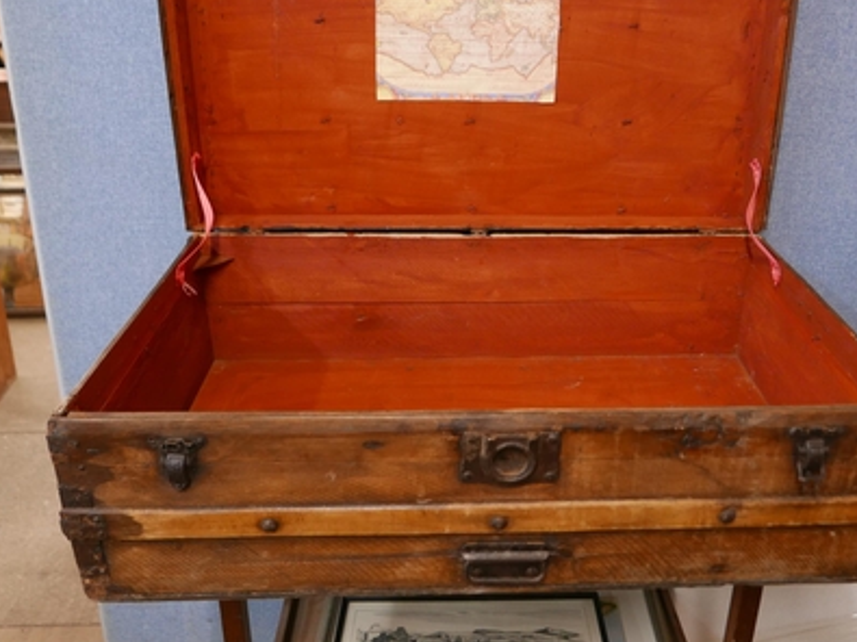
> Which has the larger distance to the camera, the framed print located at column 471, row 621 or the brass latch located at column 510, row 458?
framed print
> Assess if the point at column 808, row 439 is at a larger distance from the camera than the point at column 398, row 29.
no
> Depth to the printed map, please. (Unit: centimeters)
112.9
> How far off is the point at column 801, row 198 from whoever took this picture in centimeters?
129.7
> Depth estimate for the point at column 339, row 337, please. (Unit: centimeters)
124.8
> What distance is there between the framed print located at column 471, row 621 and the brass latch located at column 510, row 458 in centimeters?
40.2
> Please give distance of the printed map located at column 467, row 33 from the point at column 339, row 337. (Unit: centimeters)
41.9
